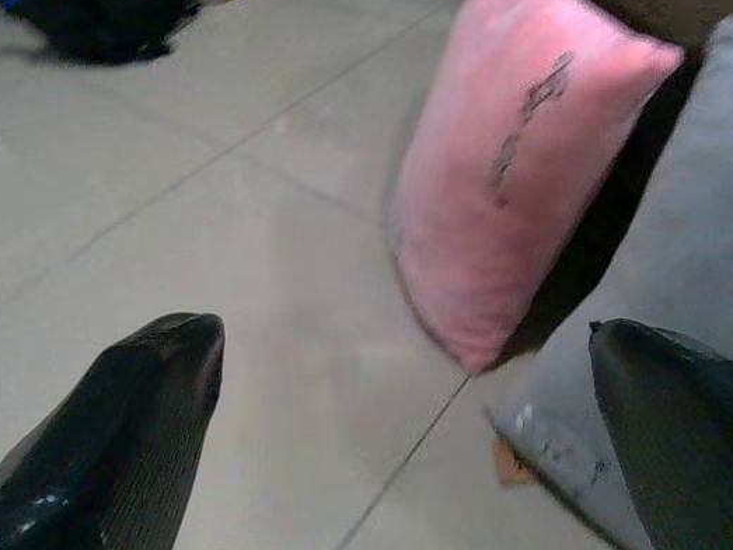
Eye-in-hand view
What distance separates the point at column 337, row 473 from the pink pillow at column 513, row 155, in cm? Looks like 35.6 cm.
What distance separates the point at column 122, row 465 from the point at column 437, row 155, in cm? Looks like 52.4 cm.
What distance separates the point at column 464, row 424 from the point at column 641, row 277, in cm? Looks like 27.3 cm.
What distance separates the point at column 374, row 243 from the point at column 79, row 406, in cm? Looks like 72.4 cm.
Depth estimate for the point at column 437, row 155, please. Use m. I'd say 0.559 m.
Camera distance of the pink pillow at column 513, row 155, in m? It's 0.479 m away.
